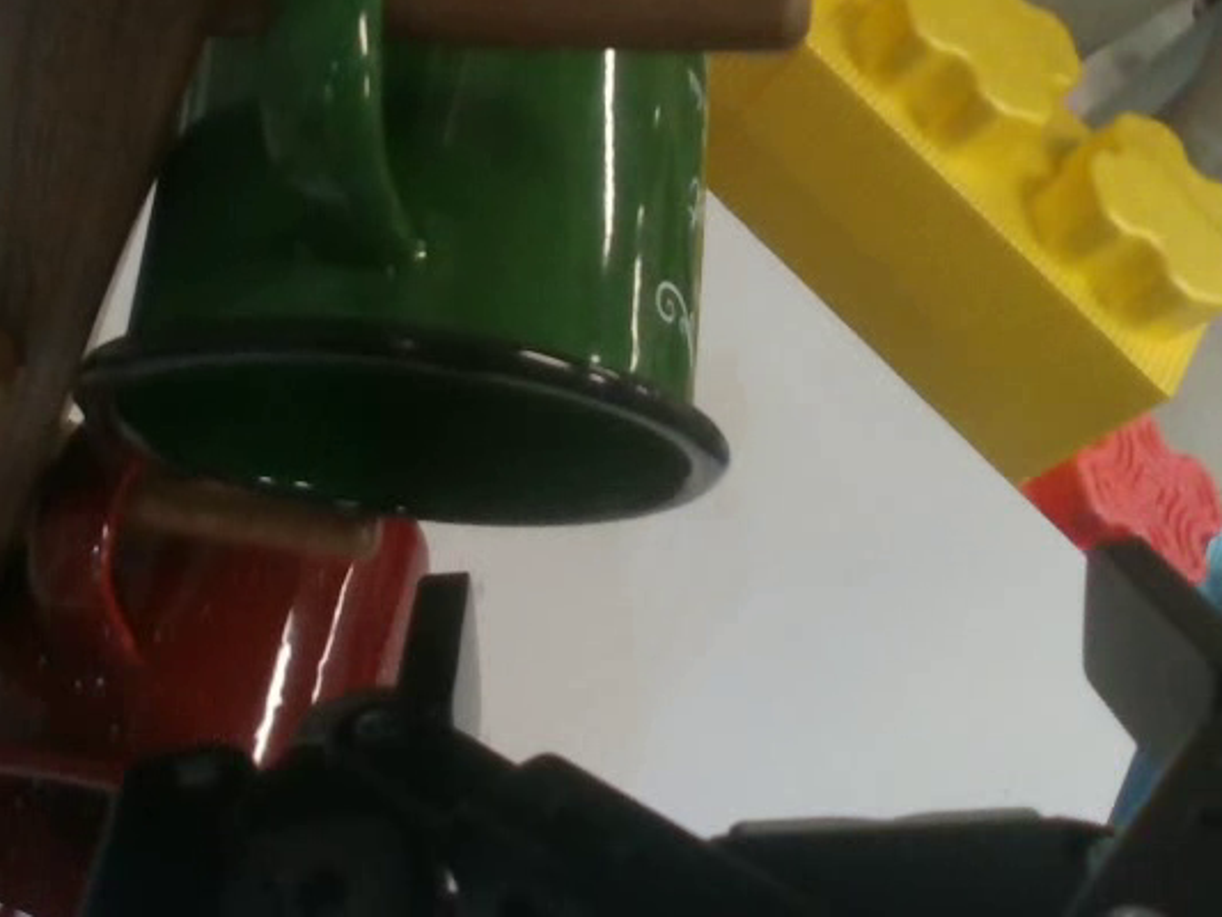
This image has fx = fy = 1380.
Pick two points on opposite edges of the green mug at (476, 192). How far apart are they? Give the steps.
Real size: about 6.9 cm
Edge pixels: (186, 126), (700, 243)
Size in the image = sqrt((700 - 186)^2 + (243 - 126)^2) = 527 px
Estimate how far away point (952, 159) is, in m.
0.850
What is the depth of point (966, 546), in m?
0.542
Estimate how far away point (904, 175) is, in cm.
85.3
